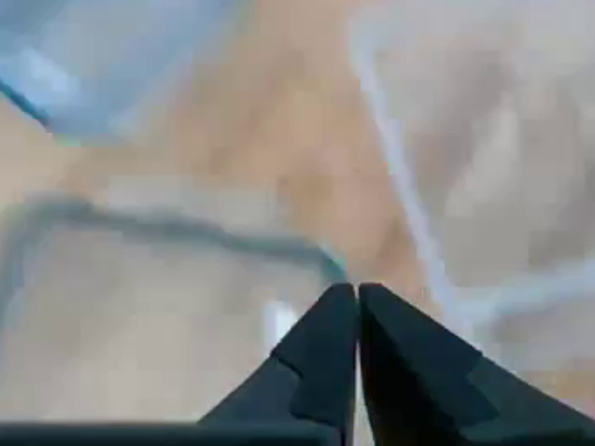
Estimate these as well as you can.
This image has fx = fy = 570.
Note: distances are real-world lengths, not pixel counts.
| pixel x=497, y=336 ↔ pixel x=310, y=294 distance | 0.11 m |
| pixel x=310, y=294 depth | 0.33 m |
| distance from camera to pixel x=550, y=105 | 0.37 m |
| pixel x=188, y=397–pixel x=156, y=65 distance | 0.21 m |
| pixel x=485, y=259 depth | 0.34 m |
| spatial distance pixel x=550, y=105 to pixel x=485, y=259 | 0.12 m |
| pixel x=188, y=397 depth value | 0.31 m |
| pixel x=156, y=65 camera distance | 0.37 m |
